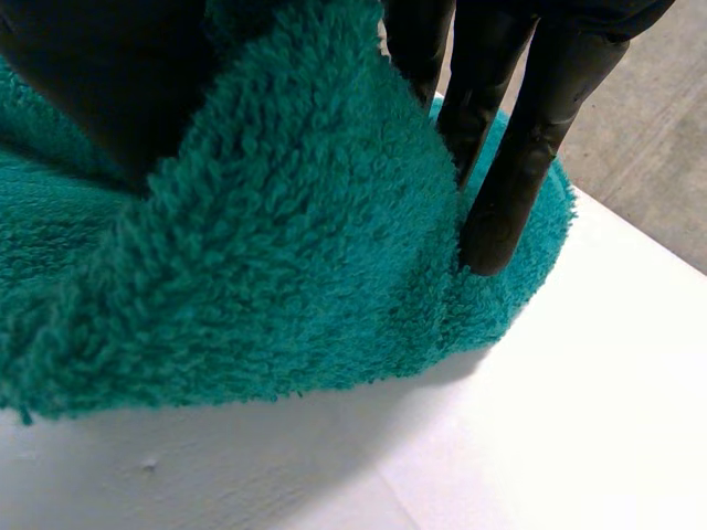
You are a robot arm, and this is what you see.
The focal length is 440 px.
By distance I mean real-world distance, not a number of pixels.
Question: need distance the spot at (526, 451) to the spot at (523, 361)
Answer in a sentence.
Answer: The distance is about 41 mm.

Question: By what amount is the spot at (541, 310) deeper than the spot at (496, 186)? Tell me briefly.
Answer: by 81 mm

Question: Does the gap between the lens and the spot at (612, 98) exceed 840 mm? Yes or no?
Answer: No

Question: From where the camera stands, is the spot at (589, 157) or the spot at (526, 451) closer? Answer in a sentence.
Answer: The spot at (526, 451) sits closer.

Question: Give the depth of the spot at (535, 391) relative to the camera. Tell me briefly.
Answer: 147 mm, roughly.

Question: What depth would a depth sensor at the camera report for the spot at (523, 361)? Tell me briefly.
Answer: Around 158 mm.

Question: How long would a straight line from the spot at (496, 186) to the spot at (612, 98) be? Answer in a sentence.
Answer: I get 525 mm.

